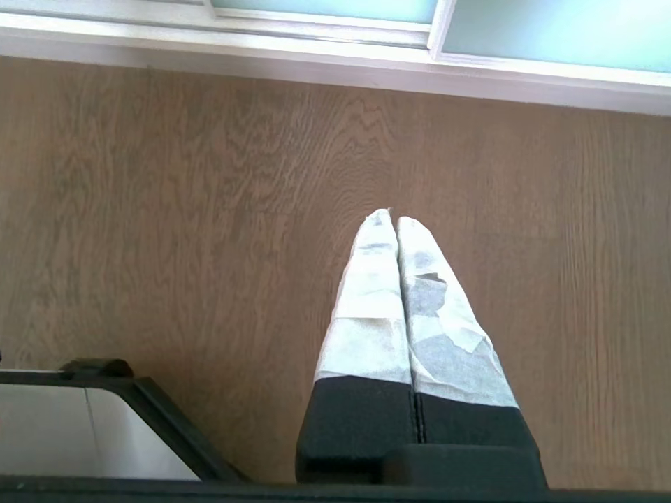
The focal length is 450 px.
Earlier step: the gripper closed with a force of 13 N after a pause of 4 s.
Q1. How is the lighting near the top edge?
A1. It is bright and slightly washed out along the top edge.

Q2. Guess how far point (574, 223) is from the lens. (in centimeters)
A2. 66.8 centimeters

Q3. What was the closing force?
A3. The gripper closed with a force of 13 N.

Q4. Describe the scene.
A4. A black gripper with its two fingers wrapped in worn, pale tape points over a brown wood-grain surface. A white frame with pale bluish-green panels runs along the top, and part of a black-edged object with a light interior shows at the lower left.

Q5. Let me know the depth of point (172, 376). (in centimeters)
A5. 64.9 centimeters

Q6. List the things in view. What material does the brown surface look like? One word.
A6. Wood

Q7. Give me the depth of the point located at (320, 63). (in centimeters)
A7. 67.2 centimeters

Q8. distance camera point (188, 378)
(in centimeters)
A8. 64.8 centimeters

